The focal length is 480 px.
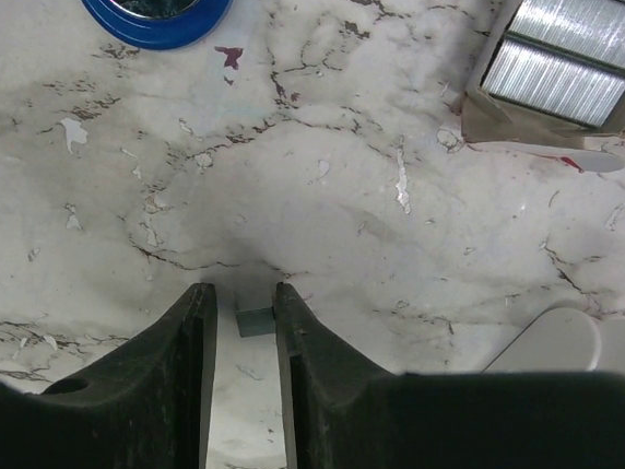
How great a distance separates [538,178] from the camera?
14.1cm

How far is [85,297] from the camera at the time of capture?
14.6cm

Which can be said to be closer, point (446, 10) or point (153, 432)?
point (153, 432)

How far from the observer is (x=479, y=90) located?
11.5 cm

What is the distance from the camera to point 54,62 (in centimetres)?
11.1

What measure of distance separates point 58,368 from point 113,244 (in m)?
0.058

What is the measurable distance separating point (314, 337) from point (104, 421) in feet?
0.185

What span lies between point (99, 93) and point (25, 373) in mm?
108

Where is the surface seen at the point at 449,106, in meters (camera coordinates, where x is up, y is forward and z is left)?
(0.033, 0.128, -0.035)

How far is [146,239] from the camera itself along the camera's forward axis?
0.453 feet

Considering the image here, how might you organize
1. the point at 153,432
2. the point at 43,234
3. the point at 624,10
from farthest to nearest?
1. the point at 43,234
2. the point at 624,10
3. the point at 153,432

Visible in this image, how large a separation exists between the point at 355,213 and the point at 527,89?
53mm

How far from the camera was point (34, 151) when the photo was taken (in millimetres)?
121

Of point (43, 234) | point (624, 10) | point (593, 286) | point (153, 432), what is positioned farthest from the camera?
point (593, 286)

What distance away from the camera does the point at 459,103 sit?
0.128 metres

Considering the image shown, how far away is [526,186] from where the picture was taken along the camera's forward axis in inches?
5.58

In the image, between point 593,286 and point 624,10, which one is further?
point 593,286

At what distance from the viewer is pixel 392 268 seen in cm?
15.1

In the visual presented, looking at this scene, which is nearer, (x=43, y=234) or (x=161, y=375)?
(x=161, y=375)

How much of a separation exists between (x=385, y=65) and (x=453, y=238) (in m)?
0.057

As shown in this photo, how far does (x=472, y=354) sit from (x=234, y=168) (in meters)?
0.107

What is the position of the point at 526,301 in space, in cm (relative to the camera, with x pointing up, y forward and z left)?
(-2.2, 16.3, -6.9)

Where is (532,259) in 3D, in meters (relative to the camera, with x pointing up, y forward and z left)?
(-0.008, 0.155, -0.068)
